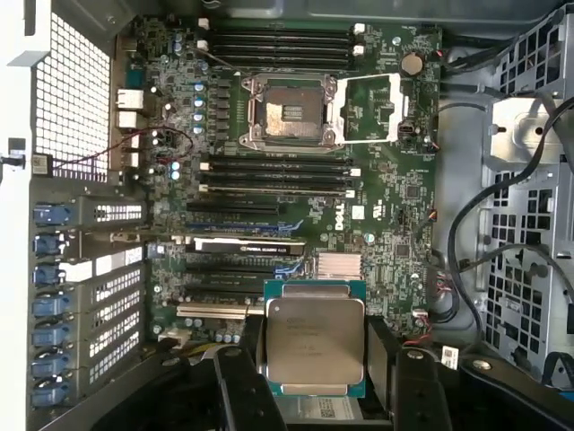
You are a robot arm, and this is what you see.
* **the surface at column 105, row 285 to the cpu at column 314, row 337 straight line (cm):** 20
* **the cpu at column 314, row 337 z distance from camera (cm):** 15
* **the surface at column 363, row 189 camera depth (cm):** 35
* **depth separation the surface at column 105, row 285 to the surface at column 497, row 73 (cm):** 8
* **farther from camera (the surface at column 352, row 145 vs the surface at column 247, row 367):** surface at column 352, row 145
* **camera depth of the surface at column 468, row 83 (cm):** 36
